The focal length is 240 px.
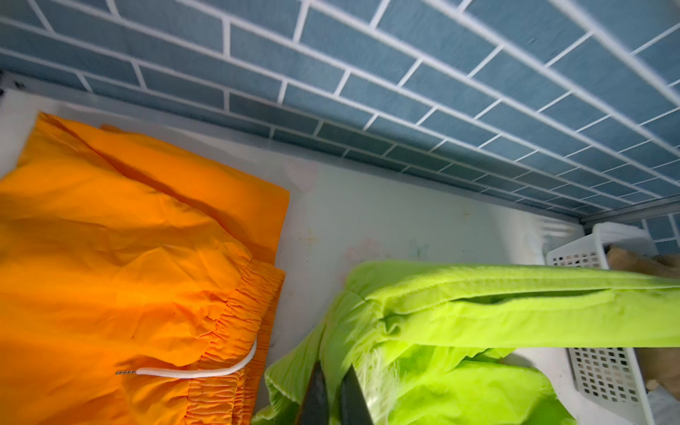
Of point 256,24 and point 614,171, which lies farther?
point 614,171

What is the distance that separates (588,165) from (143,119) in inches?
26.86

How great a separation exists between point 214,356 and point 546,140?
499 mm

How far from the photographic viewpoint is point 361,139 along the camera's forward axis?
1.151ft

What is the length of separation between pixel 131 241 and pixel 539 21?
0.395 meters

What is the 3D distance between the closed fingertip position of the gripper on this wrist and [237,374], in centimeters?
17.4

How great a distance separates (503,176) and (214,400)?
1.774 ft

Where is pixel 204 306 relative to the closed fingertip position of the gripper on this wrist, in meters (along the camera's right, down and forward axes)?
(-0.118, 0.016, 0.128)

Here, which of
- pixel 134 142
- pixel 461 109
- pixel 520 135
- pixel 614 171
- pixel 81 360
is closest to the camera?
pixel 81 360

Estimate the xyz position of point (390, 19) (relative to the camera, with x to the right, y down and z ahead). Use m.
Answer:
(0.049, -0.165, 0.200)

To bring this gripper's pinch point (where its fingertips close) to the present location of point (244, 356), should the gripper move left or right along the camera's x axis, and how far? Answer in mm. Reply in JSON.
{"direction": "left", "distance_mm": 84}

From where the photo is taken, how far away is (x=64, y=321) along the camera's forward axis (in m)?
0.186

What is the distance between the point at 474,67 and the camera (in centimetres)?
23.8

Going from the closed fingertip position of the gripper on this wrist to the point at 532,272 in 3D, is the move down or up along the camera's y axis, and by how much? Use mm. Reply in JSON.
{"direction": "up", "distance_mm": 24}

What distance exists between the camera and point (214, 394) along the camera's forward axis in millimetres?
207

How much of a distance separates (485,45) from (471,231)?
1.123 feet

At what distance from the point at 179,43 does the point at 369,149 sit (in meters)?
0.257

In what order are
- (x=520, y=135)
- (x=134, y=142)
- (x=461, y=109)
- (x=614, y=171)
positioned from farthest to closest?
(x=614, y=171) → (x=520, y=135) → (x=461, y=109) → (x=134, y=142)

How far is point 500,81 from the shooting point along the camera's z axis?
0.823 ft

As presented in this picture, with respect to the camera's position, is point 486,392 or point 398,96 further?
point 486,392

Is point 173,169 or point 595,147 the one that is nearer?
point 173,169

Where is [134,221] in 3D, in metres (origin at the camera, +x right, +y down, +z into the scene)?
(-0.190, -0.008, 0.230)

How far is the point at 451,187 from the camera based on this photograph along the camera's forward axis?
48.6 centimetres

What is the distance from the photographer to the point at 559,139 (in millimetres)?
346

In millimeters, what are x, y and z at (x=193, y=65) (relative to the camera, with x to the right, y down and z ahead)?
(-147, -162, 253)

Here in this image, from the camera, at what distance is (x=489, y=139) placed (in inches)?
13.58

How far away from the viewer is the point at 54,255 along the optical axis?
0.621ft
